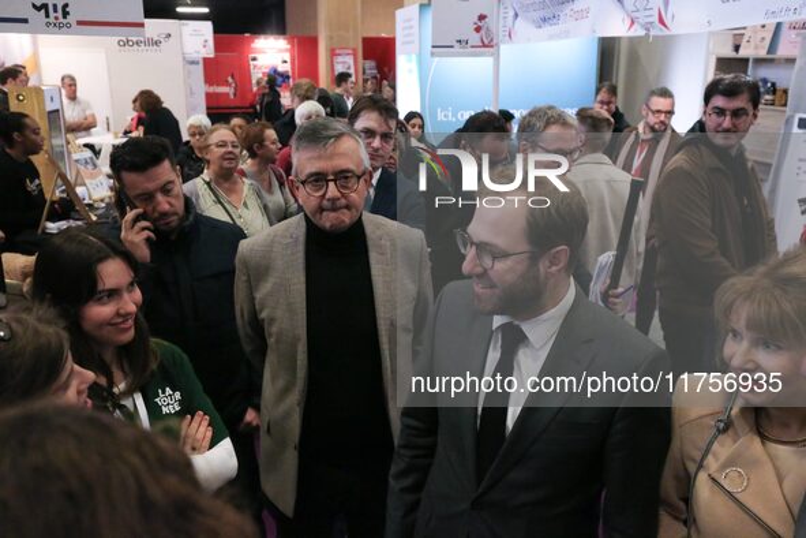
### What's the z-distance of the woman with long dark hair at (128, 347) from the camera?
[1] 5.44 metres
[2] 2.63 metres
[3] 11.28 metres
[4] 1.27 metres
[2] 2.63 metres

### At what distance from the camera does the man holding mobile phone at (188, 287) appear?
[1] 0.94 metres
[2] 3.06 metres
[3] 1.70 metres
[2] 3.06 metres

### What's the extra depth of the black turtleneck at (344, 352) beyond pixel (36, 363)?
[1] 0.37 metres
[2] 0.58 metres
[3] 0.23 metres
[2] 0.58 metres

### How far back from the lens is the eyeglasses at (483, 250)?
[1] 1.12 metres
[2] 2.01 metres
[2] 2.01 metres

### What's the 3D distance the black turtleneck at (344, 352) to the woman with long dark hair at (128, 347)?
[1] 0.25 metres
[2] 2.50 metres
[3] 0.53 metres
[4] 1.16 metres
[3] 0.53 metres

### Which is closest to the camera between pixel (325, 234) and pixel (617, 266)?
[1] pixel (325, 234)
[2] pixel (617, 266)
[2] pixel (617, 266)

